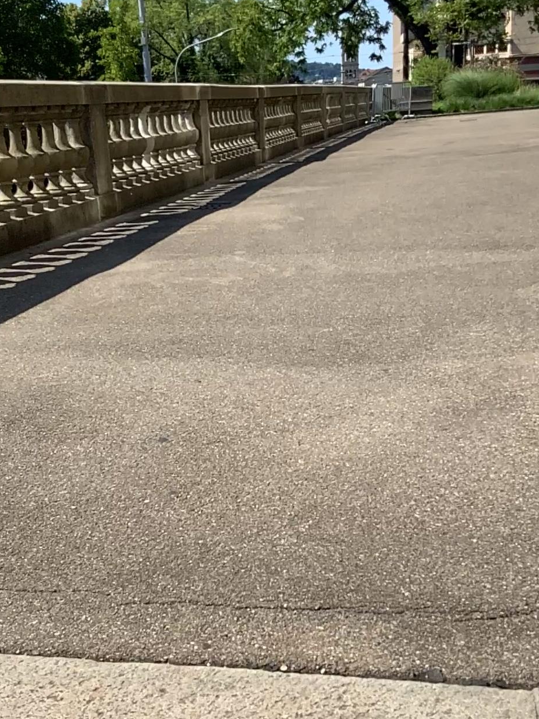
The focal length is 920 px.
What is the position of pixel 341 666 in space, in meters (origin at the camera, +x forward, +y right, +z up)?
(1.52, 0.12, -0.51)

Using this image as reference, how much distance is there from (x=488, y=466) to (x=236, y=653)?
39.0 inches

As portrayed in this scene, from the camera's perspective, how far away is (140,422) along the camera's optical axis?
2.78 metres

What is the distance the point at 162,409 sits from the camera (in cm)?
289

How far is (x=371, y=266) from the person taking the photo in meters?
4.93

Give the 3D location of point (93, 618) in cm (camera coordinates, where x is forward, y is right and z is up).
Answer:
(172, -33, -48)

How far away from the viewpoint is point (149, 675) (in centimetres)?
153

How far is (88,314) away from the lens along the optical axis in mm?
4289

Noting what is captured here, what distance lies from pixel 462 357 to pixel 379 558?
1.48 metres

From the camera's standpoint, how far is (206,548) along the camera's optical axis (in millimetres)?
1976

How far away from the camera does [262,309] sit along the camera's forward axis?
414 cm

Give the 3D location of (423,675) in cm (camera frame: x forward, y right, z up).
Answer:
(149, 25, -51)

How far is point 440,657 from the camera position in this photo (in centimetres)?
152

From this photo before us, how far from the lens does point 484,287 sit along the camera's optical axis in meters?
4.27

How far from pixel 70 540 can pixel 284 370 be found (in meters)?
1.32
